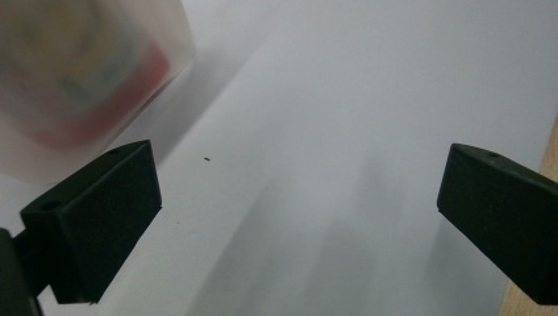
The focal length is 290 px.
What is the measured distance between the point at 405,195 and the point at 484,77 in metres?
0.091

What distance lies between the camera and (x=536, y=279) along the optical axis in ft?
0.209

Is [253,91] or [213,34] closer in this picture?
[253,91]

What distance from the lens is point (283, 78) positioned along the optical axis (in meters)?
0.180

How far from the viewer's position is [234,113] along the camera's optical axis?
17.1cm

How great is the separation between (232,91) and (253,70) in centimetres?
2.1

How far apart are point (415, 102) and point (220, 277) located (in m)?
0.136

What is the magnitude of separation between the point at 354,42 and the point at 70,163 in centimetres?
18.4

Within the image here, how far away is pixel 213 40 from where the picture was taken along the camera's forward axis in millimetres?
207

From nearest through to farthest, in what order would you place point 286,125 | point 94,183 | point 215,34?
point 94,183 < point 286,125 < point 215,34

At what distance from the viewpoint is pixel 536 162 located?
0.133 m

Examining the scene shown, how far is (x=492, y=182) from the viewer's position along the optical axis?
0.238 ft

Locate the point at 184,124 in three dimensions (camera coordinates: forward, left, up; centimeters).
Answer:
(17.1, 5.6, 2.0)

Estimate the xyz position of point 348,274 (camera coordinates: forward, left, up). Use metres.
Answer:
(0.120, -0.029, -0.049)

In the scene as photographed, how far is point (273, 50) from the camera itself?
0.636 feet

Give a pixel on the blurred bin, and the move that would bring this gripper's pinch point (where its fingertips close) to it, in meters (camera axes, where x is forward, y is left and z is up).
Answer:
[79, 79], offset (0.023, 0.104, 0.039)

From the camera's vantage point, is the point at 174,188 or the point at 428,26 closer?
the point at 174,188

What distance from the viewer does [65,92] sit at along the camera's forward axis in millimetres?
132
